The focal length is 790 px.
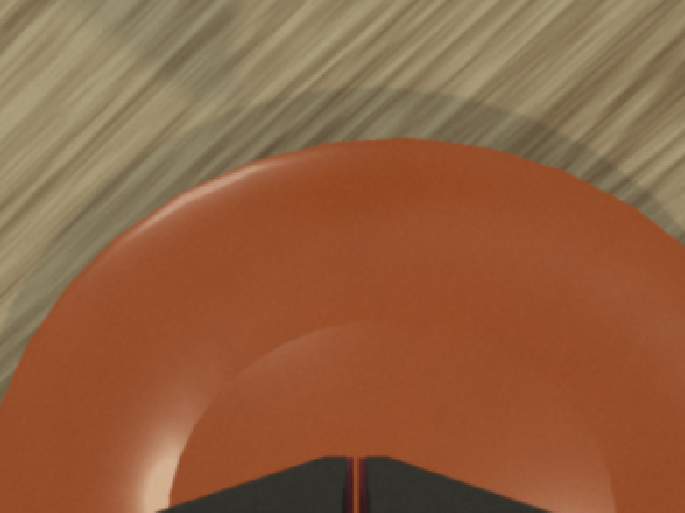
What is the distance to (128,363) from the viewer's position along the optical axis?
20.3cm

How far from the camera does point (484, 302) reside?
0.201m

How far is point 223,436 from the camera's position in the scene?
8.36 inches

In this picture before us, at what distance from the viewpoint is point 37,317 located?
214 millimetres

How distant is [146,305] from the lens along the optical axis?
0.199 metres

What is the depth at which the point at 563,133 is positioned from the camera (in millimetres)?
202

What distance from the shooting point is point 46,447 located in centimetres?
20.4

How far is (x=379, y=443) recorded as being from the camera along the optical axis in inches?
8.30

